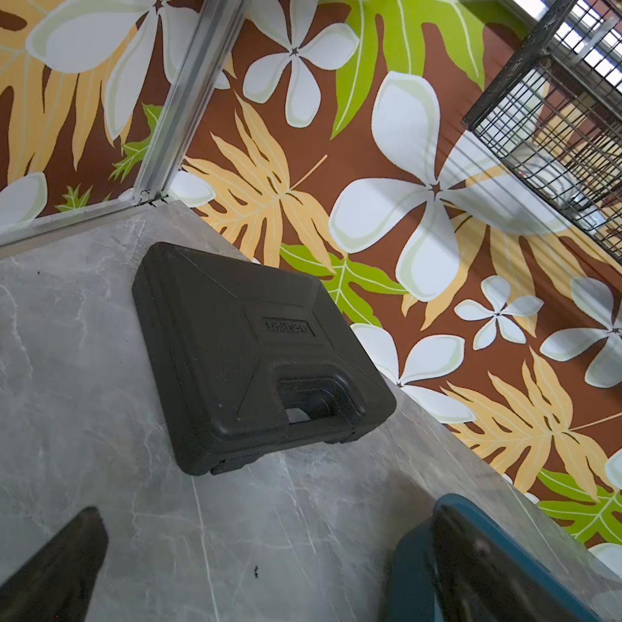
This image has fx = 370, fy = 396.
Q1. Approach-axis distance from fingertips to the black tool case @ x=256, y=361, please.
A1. 0.182 meters.

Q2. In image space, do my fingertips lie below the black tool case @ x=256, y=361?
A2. Yes.

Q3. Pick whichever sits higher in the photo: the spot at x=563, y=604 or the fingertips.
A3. The fingertips.

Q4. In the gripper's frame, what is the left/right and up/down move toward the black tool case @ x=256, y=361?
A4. Left by 0.008 meters, then down by 0.069 meters.

